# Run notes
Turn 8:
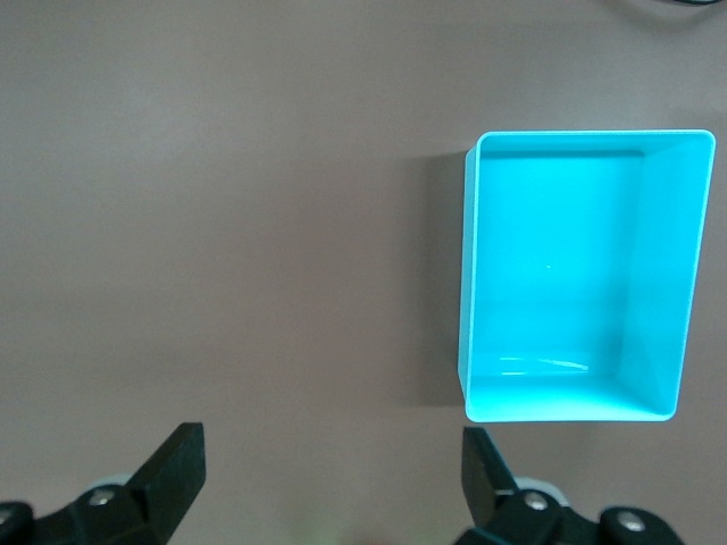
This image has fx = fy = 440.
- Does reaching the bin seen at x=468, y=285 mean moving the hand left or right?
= right
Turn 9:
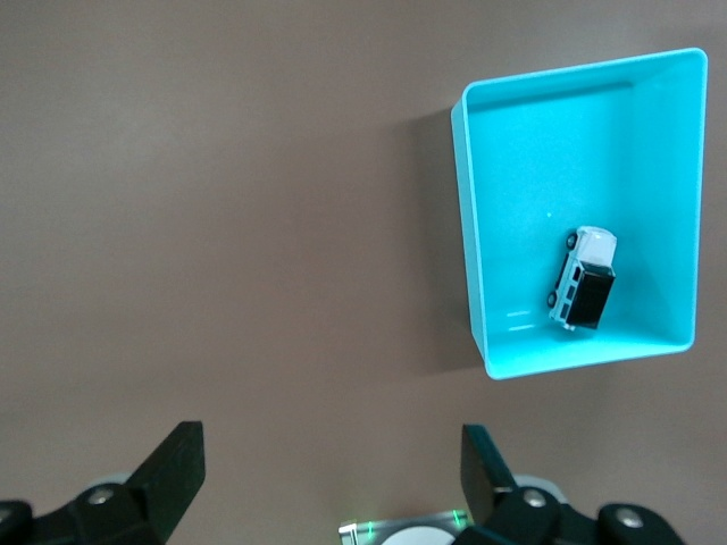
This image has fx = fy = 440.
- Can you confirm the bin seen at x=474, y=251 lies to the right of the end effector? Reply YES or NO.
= YES
